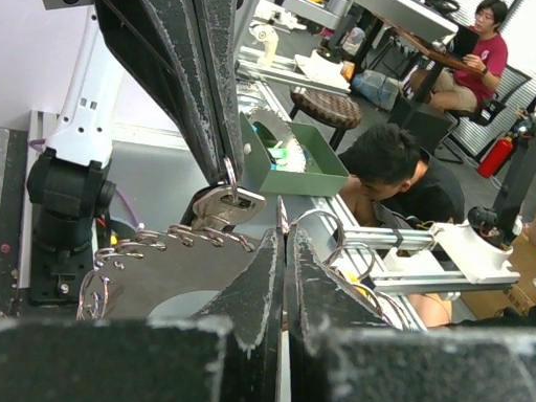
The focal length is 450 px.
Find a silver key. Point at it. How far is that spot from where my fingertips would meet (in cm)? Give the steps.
Where the fingertips would meet: pixel (286, 235), depth ≈ 14.9 cm
Silver key: pixel (221, 211), depth ≈ 15.9 cm
Ahead = object depth − fingertip depth = 15.9 − 14.9 = 1.0 cm
Right of the fingertips ≈ -2.3 cm
Down from the fingertips ≈ -0.7 cm
Straight-line distance = √(ahead² + right² + down²) = √(1.0² + (-2.3)² + (-0.7)²) = 2.6 cm
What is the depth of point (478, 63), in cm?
319.3
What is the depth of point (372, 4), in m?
0.926
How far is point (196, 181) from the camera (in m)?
0.820
